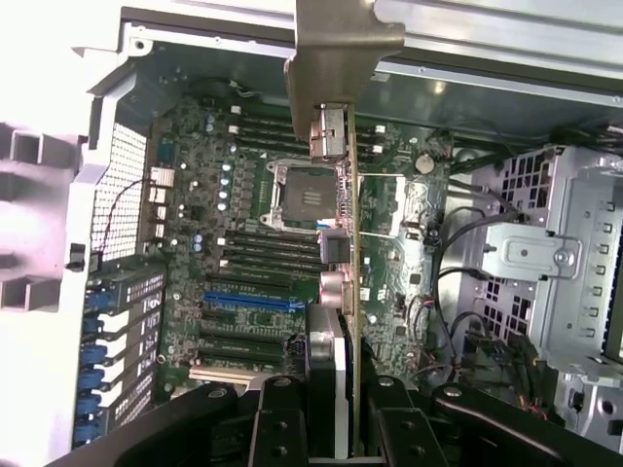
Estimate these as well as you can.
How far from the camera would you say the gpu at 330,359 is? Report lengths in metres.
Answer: Approximately 0.112m.
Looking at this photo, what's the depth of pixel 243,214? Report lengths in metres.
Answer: Somewhere near 0.400m.
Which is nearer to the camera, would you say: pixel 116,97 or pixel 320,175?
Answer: The closer one is pixel 116,97.
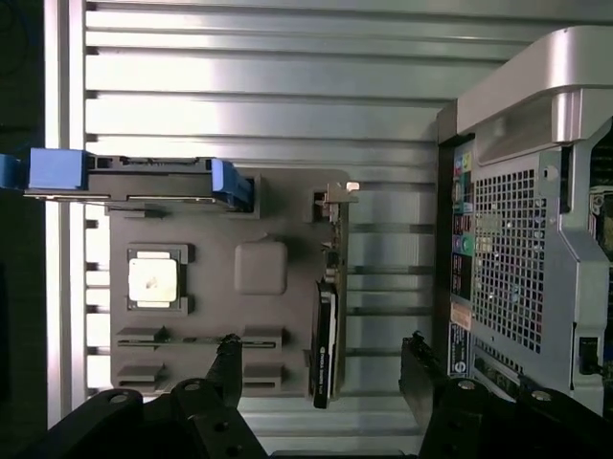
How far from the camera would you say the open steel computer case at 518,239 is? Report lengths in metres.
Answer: Approximately 0.244m.
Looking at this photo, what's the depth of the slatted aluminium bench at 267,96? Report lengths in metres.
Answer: Somewhere near 0.350m.
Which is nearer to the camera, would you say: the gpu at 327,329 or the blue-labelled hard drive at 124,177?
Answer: The closer one is the blue-labelled hard drive.
